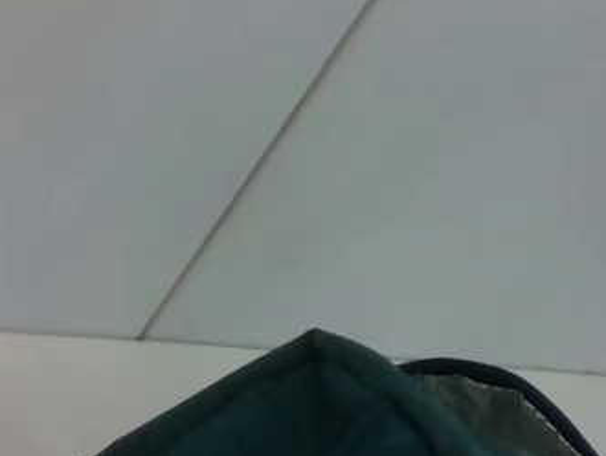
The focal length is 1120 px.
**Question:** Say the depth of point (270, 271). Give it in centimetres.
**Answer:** 52.2 cm

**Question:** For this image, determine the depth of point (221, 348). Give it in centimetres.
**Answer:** 55.3 cm

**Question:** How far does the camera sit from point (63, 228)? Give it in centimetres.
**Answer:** 44.4 cm

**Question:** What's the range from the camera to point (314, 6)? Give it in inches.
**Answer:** 16.5 in

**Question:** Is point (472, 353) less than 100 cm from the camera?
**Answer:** Yes

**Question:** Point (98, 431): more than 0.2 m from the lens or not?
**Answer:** Yes

